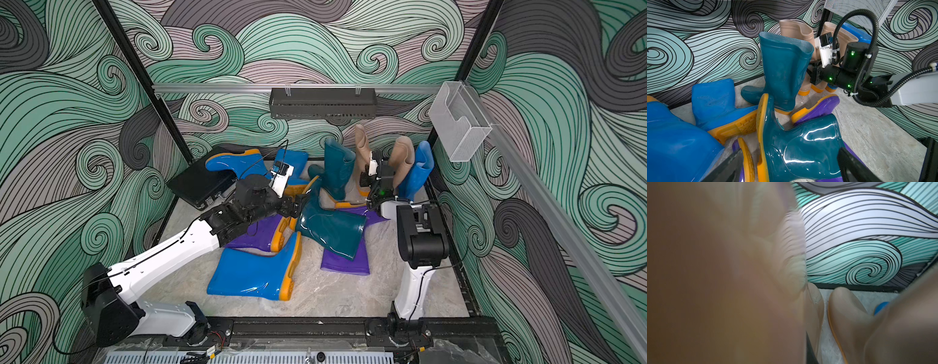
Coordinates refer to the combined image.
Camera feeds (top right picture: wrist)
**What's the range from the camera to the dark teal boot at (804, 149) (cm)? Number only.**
30.0

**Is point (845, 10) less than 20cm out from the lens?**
no

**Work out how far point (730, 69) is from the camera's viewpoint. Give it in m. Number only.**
0.486

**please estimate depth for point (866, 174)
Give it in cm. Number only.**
6.3

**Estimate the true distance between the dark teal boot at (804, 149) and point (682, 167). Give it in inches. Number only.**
11.9

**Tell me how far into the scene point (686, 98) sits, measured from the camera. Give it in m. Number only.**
0.444

